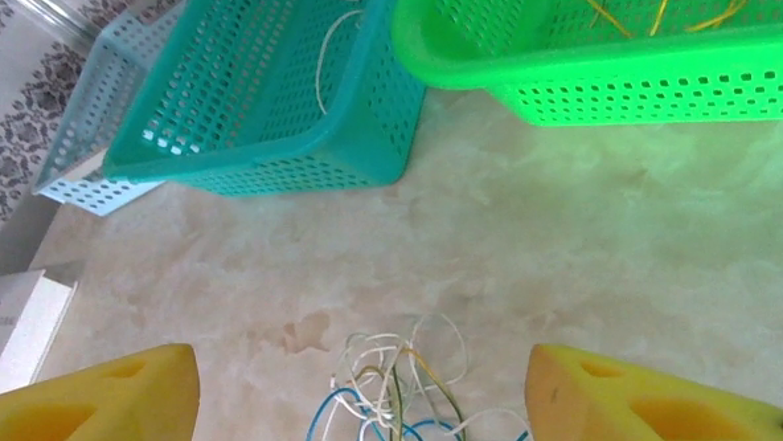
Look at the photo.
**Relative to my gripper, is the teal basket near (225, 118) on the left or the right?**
My answer: left.

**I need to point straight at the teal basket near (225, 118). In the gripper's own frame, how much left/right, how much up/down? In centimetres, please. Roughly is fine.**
Move 13 cm left and 9 cm down.

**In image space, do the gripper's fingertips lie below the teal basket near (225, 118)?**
Yep.

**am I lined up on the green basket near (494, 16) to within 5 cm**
Nope.

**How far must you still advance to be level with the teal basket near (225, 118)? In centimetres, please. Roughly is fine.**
40 cm more.

